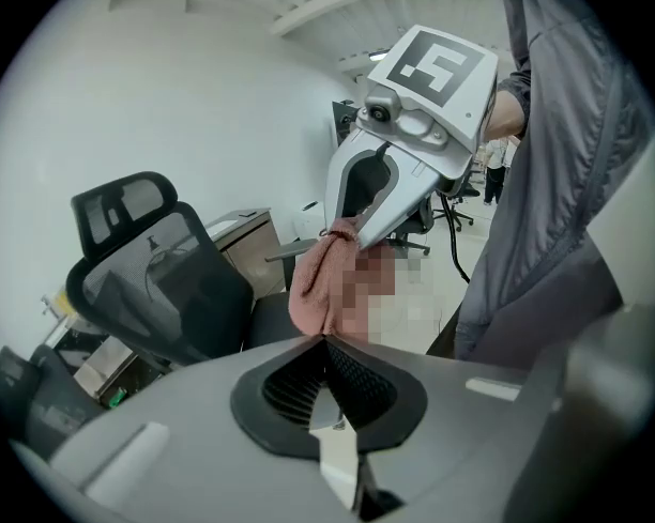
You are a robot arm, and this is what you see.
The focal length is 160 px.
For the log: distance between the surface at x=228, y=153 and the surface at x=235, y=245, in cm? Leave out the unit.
84.7
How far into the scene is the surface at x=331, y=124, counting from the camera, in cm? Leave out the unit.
200.2
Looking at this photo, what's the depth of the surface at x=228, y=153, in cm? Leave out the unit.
103.0
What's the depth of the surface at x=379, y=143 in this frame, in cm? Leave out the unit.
11.8
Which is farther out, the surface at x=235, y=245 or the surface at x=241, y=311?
surface at x=235, y=245
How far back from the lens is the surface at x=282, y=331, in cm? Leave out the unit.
60.1
